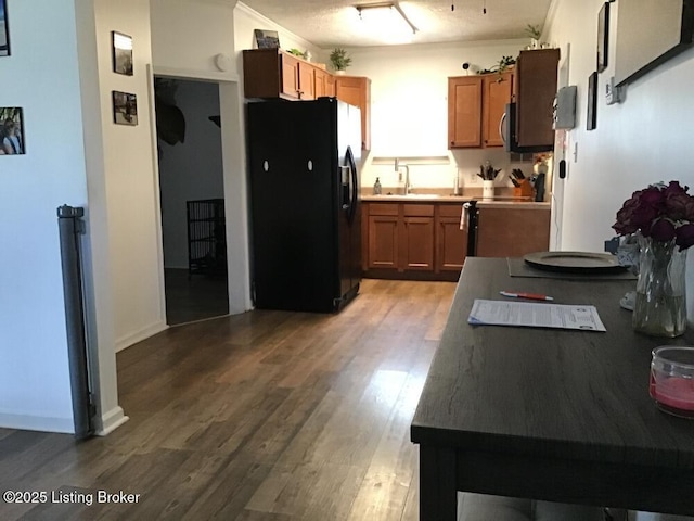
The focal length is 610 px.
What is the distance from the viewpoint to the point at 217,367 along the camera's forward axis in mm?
3668

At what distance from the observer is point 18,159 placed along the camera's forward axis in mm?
2652

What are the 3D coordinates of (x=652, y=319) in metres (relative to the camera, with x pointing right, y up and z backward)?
(0.60, -0.12, -1.20)

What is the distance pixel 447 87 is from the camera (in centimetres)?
658

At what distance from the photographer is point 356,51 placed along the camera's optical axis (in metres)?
6.84

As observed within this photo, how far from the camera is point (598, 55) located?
8.87 ft

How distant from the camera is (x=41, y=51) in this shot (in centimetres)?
257

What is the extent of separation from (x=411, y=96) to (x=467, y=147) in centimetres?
90

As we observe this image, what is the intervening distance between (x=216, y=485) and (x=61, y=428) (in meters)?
0.93

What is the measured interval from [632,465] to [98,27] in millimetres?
3881

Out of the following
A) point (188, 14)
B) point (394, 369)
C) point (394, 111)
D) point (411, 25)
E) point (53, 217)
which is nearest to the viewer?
point (53, 217)

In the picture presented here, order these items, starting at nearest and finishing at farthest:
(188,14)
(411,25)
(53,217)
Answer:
(53,217) < (188,14) < (411,25)

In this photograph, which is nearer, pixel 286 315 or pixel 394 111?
pixel 286 315

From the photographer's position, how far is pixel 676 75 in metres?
1.50

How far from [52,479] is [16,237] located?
107 cm

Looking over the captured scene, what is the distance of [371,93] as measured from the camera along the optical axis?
22.6 ft

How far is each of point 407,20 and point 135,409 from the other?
4065 millimetres

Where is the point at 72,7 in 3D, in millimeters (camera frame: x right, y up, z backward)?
(-1126, 1037, -2494)

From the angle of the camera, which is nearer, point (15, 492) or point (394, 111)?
point (15, 492)

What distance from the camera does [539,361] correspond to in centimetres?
107

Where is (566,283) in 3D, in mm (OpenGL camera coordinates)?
(621, -66, -1724)

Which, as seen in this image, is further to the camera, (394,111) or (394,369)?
(394,111)

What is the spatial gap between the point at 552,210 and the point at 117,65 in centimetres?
349
